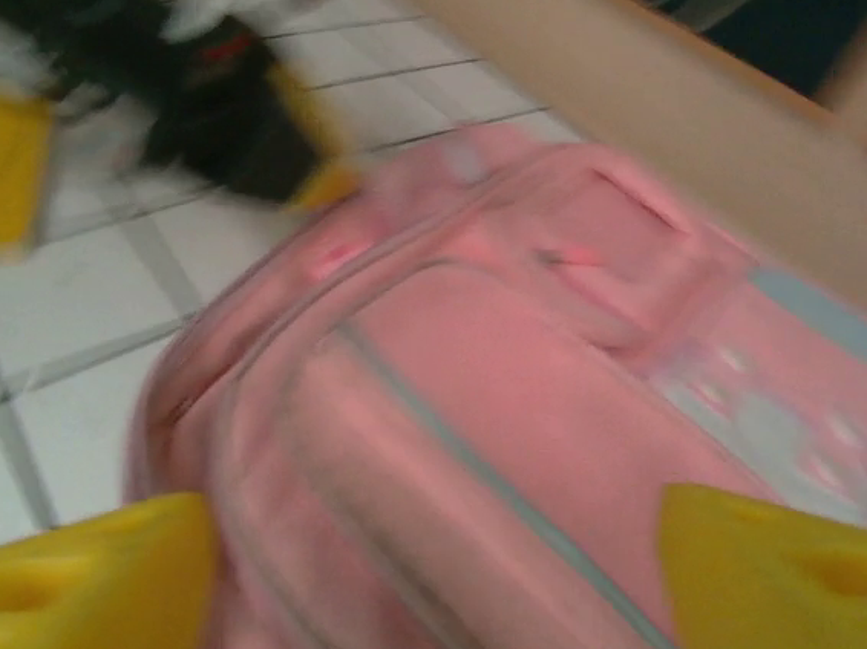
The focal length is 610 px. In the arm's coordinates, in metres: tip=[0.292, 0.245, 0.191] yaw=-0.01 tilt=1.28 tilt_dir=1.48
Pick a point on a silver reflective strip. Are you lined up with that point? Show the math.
Silver reflective strip: at (414, 404)
Going straight down, the gripper lands: below the image
Gap right in the image: about 0.025 m
Gap up in the image: about 0.105 m
Image right, in the arm's axes = (cos(yaw), sin(yaw)) = (cos(-0.01), sin(-0.01)) = (1.000, -0.010)
Image up, in the arm's axes = (-sin(yaw), cos(yaw)) = (0.010, 1.000)
Move = gap right * image right + gap up * image up = 0.025 * (1.000, -0.010) + 0.105 * (0.010, 1.000) = (0.026, 0.105) m
Goal = tip + move = (0.292, 0.245) + (0.026, 0.105) = (0.318, 0.350) m
Distance to move = sqrt(0.026^2 + 0.105^2) = 0.108 m
Lined up (within 0.02 m)? 0.108 >= 0.02, so no
